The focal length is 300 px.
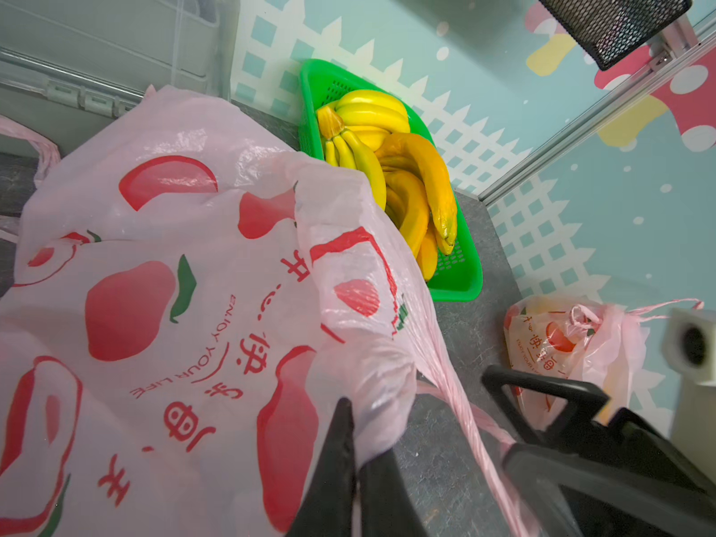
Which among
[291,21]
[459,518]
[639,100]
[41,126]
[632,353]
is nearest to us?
[41,126]

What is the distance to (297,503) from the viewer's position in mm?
121

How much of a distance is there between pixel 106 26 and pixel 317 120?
0.227m

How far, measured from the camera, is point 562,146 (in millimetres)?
708

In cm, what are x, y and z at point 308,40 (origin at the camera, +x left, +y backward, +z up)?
(7.6, -44.6, 32.4)

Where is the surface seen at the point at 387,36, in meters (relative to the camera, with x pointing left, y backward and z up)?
(-0.046, -0.462, 0.342)

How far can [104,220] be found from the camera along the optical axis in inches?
7.54

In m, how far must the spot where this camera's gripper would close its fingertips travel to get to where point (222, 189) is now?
0.179

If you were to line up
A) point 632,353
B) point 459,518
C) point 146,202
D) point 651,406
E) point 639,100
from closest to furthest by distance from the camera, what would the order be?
1. point 146,202
2. point 459,518
3. point 632,353
4. point 651,406
5. point 639,100

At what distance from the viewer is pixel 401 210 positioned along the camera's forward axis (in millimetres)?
468

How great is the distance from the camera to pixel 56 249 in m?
0.184

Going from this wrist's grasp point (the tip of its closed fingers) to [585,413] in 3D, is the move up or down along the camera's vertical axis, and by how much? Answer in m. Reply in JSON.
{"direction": "down", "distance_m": 0.043}

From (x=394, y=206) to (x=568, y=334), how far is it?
0.327 metres

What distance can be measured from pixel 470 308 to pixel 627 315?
228mm

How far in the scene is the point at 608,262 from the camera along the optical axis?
24.71 inches

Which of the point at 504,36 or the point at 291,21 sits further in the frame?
the point at 504,36

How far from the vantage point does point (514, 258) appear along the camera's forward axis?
793 millimetres

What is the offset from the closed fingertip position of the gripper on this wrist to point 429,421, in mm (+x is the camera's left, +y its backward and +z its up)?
(-96, -309, -142)

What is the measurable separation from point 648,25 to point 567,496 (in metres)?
0.464

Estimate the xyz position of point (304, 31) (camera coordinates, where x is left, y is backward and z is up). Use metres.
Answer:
(0.079, -0.435, 0.329)

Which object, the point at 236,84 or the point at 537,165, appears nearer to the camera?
the point at 236,84

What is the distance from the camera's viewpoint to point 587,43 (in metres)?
0.346

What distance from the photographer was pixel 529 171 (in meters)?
0.768

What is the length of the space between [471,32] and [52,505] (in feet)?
2.162

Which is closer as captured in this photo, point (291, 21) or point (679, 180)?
point (291, 21)

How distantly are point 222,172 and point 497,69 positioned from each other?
558 mm

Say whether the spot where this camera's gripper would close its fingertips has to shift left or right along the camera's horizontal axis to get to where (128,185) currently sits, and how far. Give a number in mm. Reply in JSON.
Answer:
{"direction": "left", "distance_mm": 150}
